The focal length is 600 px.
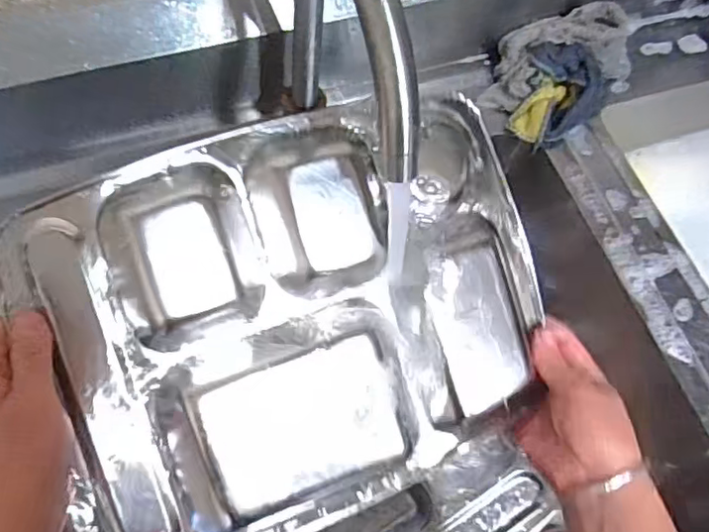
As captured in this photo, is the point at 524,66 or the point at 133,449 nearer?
the point at 133,449

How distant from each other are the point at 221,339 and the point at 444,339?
0.494 feet

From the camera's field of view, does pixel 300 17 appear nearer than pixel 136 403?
No

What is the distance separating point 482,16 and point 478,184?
280 mm

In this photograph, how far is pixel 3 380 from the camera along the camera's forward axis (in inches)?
12.34

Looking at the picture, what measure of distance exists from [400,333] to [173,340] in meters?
0.154

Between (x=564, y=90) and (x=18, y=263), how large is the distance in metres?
0.550

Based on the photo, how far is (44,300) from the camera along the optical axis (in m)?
0.342

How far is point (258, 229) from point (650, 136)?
716 mm

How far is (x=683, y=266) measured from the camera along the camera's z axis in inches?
23.23

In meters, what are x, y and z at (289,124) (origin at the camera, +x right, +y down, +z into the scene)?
(-0.044, -0.096, 0.399)

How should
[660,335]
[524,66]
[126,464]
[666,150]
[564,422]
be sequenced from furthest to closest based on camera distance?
[666,150], [524,66], [660,335], [564,422], [126,464]

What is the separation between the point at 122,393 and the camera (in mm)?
357

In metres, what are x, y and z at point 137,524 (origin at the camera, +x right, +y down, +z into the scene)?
(-0.131, 0.156, 0.358)

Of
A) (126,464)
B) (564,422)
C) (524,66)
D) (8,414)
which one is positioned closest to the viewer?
(8,414)

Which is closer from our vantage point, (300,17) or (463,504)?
(300,17)

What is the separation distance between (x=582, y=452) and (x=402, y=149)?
0.240 metres

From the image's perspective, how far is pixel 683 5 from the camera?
71.8 centimetres

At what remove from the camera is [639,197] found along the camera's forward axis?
616 mm

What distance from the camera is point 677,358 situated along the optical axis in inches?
21.83

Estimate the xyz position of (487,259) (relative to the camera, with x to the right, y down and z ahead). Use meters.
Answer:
(0.093, -0.005, 0.433)

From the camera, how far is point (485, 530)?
66.2 centimetres

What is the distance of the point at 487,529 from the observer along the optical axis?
661 mm
